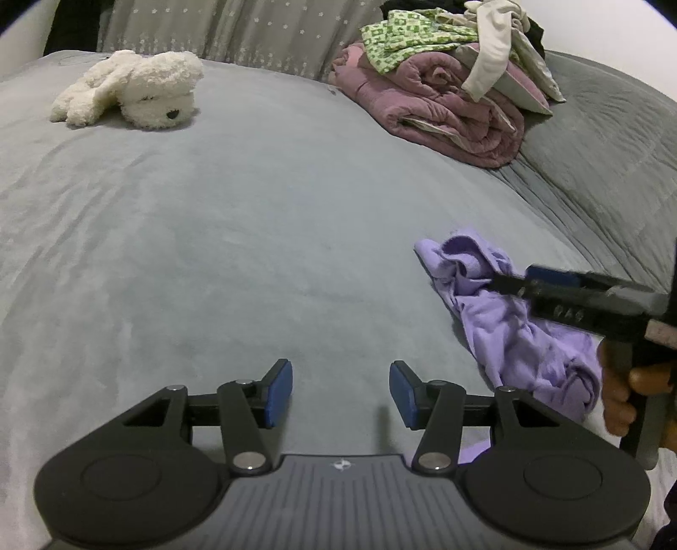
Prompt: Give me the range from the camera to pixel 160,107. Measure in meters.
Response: Around 0.336 m.

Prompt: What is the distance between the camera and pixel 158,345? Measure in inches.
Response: Around 6.1 in.

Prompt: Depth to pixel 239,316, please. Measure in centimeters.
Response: Around 19.5 cm.

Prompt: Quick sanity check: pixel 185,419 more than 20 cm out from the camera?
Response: No.

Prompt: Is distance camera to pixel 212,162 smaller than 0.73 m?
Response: Yes.

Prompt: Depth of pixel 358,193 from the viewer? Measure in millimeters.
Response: Around 398 mm.

